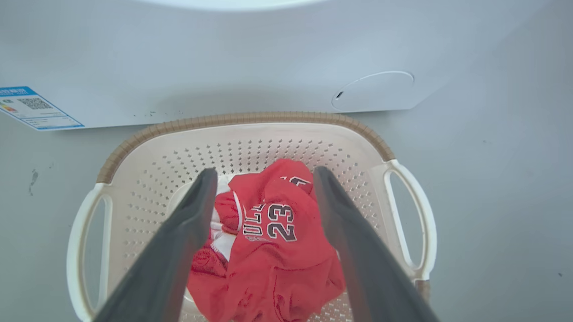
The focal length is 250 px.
pixel (130, 15) distance from viewpoint	19 cm.
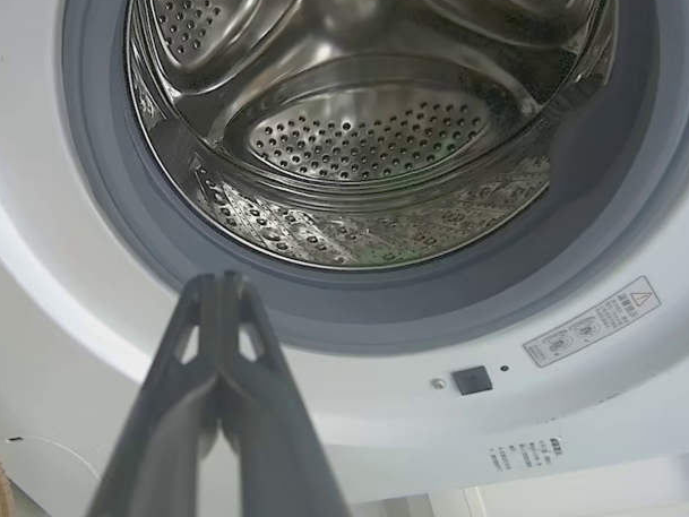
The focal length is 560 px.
pixel (13, 16) distance from viewpoint	28 cm.
